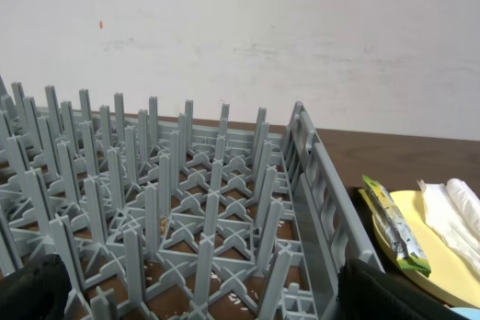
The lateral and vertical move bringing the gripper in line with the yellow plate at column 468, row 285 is 26.1 cm to the right and 16.2 cm down.
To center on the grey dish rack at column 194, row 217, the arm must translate left.
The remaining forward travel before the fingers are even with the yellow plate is 14.0 cm.
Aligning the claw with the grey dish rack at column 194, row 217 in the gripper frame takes 1.0 cm to the left and 12.6 cm down.
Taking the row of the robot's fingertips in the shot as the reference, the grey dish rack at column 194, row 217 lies above it.
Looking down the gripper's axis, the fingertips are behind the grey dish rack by 20.4 cm.
